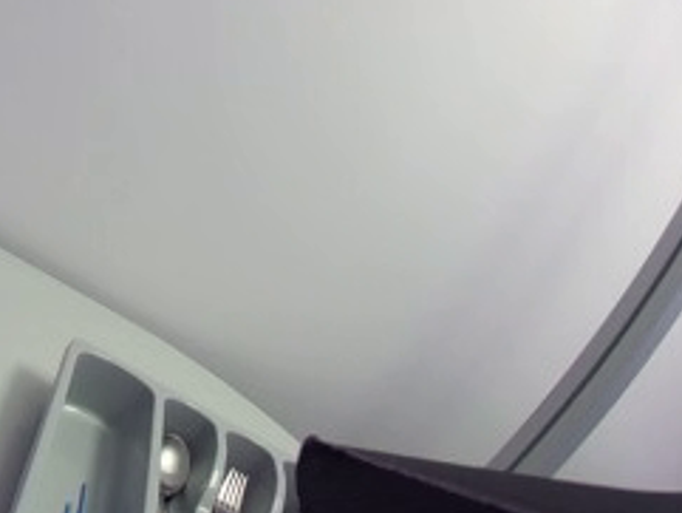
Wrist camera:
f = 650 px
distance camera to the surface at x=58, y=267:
73 cm
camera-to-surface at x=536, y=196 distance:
88 cm
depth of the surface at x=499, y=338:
94 cm
